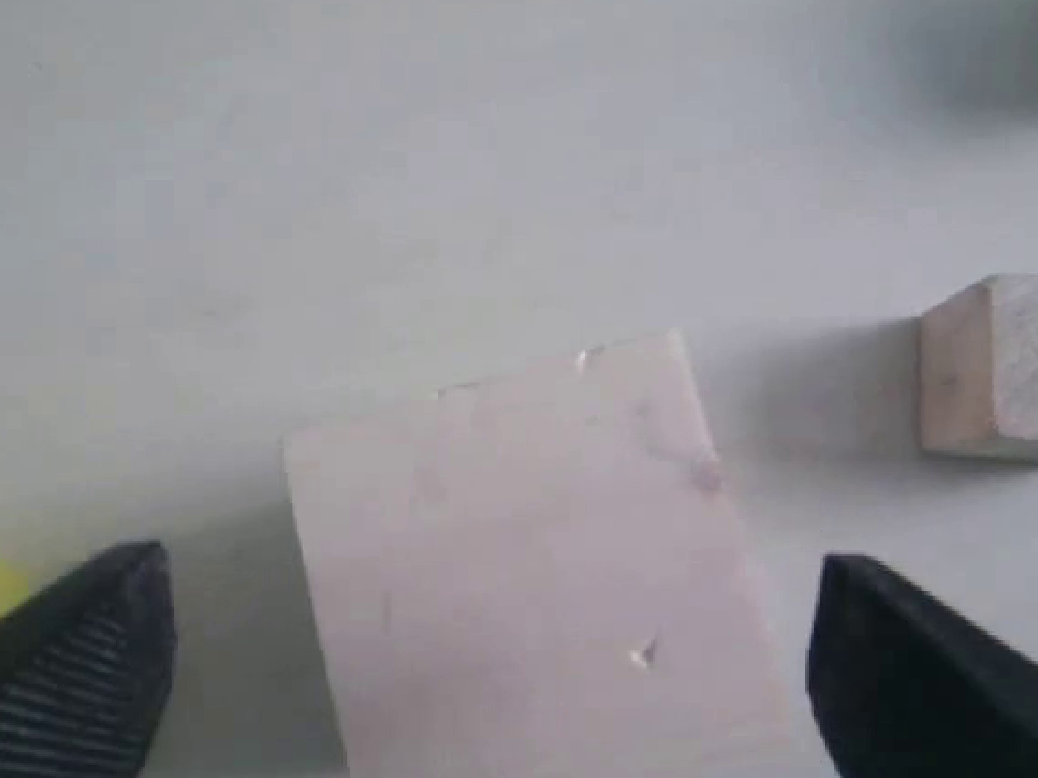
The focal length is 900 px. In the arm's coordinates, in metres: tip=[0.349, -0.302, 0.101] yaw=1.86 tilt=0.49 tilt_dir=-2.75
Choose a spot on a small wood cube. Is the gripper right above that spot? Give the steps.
Small wood cube: pixel (1004, 342)
Where the gripper would land: (514, 580)
Offset right in the picture ~ 0.110 m
Offset up in the picture ~ 0.051 m
Picture right, in the arm's axes = (cos(yaw), sin(yaw)) = (cos(1.86), sin(1.86)) = (-0.285, 0.958)
Picture up, in the arm's axes = (-sin(yaw), cos(yaw)) = (-0.958, -0.285)
Move = offset right * picture right + offset up * picture up = 0.110 * (-0.285, 0.958) + 0.051 * (-0.958, -0.285) = (-0.080, 0.091) m
Target = tip + move = (0.349, -0.302) + (-0.080, 0.091) = (0.269, -0.211) m
Length of the move = sqrt((-0.080)**2 + 0.091**2) = 0.121 m
Lined up (within 0.02 m)? 0.121 >= 0.02, so no
